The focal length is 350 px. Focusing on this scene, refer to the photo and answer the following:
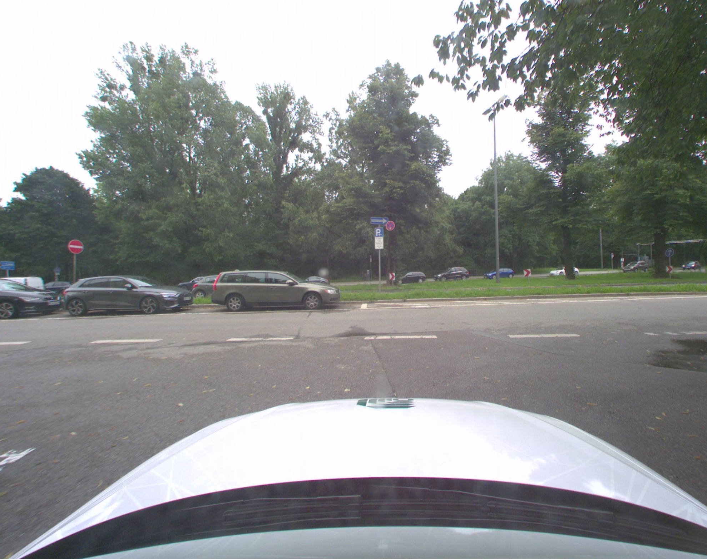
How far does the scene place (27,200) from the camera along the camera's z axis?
4241cm

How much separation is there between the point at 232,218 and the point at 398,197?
88.8 ft

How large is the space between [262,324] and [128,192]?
133ft

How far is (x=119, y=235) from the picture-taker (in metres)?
51.2

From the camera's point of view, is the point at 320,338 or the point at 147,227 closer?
the point at 320,338

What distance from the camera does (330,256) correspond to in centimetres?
5347

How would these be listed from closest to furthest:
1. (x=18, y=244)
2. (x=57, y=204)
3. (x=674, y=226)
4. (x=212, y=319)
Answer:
(x=212, y=319) < (x=674, y=226) < (x=18, y=244) < (x=57, y=204)

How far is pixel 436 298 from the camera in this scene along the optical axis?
15.0 metres

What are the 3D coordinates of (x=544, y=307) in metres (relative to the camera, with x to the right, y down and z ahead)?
(6.89, 1.00, 12.00)

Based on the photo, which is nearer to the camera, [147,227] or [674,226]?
[674,226]

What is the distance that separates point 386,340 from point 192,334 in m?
4.96

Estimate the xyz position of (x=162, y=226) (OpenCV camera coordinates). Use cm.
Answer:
(-2181, -606, 4170)

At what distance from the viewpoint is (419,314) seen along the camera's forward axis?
37.1ft

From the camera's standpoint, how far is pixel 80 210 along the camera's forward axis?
149 feet

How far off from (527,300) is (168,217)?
133ft

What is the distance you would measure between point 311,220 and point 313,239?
2834 millimetres

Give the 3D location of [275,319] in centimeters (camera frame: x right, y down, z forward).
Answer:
(-242, 124, 1120)

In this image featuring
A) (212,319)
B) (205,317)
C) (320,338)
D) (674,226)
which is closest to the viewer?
(320,338)

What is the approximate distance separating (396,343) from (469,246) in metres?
55.8

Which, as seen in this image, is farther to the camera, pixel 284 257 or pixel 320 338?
pixel 284 257

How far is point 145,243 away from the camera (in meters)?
45.5

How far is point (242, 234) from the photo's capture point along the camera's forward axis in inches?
2010

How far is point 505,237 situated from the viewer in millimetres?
49499
